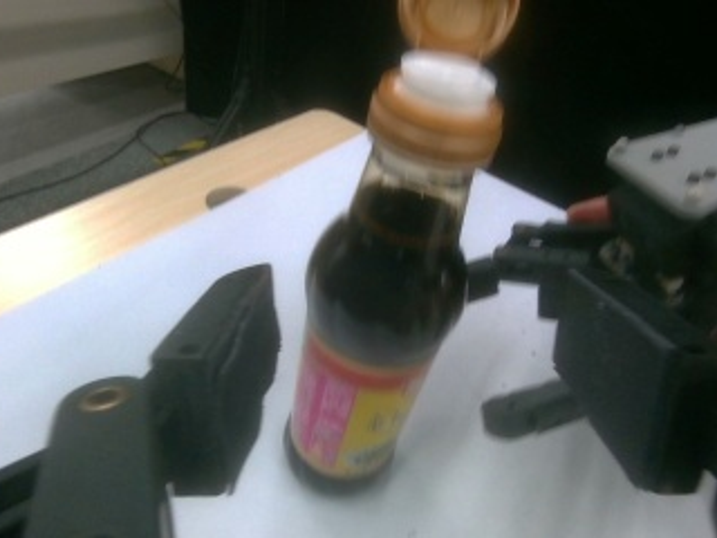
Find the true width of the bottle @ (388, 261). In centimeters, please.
Roughly 6 centimeters.
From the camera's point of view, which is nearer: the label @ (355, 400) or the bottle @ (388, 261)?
Looks like the bottle.
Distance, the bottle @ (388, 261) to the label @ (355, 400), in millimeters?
Just about 71 millimeters.
